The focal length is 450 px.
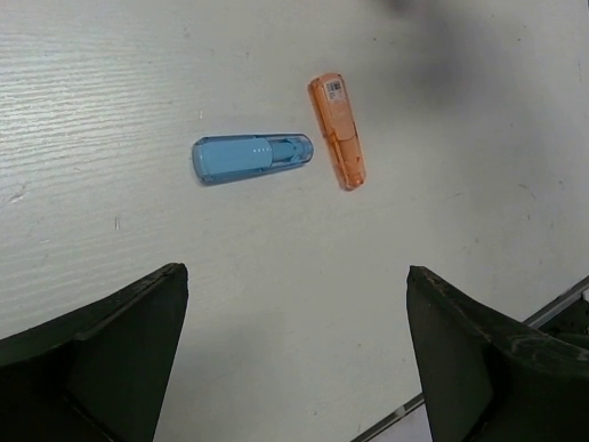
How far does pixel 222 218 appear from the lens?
0.29 m

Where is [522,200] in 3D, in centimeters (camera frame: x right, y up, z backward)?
(24.8, 2.2, -47.6)

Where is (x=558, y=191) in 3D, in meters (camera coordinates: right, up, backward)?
(0.316, 0.036, -0.521)

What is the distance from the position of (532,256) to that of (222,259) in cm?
36.9

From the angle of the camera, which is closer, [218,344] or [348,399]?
[218,344]

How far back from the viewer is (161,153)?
0.27m

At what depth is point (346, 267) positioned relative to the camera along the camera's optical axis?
34.0 centimetres

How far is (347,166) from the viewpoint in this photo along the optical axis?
33.3 cm

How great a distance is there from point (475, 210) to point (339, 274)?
0.584ft

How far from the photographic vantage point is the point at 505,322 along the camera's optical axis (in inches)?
3.64

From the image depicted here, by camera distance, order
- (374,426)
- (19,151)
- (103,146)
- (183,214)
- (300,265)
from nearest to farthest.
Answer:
(19,151)
(103,146)
(183,214)
(300,265)
(374,426)

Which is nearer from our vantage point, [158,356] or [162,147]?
[158,356]

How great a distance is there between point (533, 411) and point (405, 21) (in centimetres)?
38.4

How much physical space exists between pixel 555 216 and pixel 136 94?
0.48 m

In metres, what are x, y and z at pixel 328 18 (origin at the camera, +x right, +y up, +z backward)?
(0.026, 0.153, -0.338)

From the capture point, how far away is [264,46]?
0.31 metres

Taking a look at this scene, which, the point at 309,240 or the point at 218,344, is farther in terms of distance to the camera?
the point at 309,240

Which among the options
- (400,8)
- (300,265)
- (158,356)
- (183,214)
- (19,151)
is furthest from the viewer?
(400,8)

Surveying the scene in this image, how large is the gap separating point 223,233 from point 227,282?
3.1 centimetres

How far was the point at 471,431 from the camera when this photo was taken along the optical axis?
8.7 centimetres

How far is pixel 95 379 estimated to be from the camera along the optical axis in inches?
3.47

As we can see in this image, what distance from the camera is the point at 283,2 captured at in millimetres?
317
